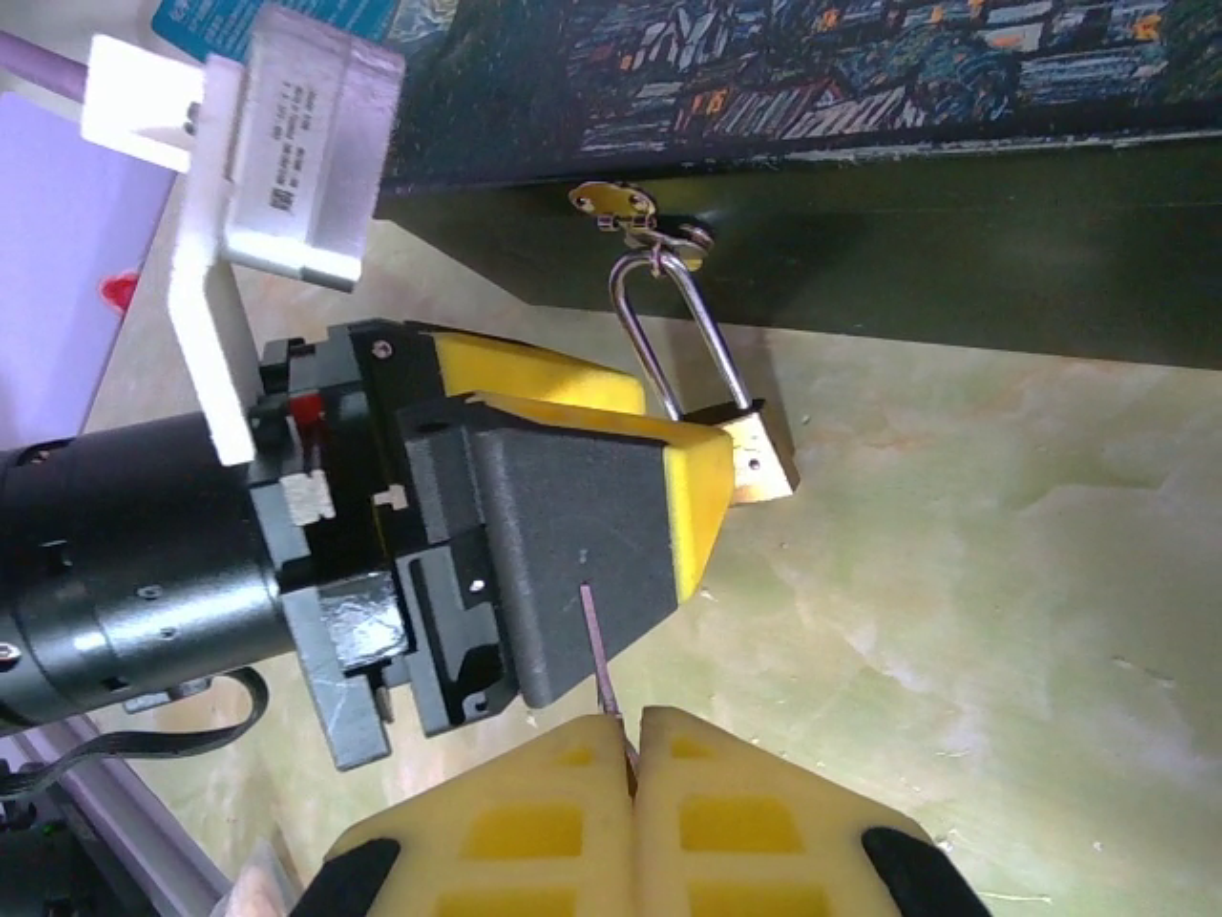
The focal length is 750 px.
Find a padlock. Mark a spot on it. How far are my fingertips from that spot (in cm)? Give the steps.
Where the fingertips would meet: at (630, 751), depth ≈ 9.3 cm
Padlock: at (766, 469), depth ≈ 19.0 cm
Ahead = object depth - fingertip depth = 19.0 - 9.3 = 9.7 cm
Right of the fingertips ≈ 3.7 cm
Down from the fingertips ≈ -3.4 cm
Straight-line distance = √(ahead² + right² + down²) = √(9.7² + 3.7² + (-3.4)²) = 10.9 cm
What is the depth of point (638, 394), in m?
0.219
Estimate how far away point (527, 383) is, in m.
0.203
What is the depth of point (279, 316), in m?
0.426
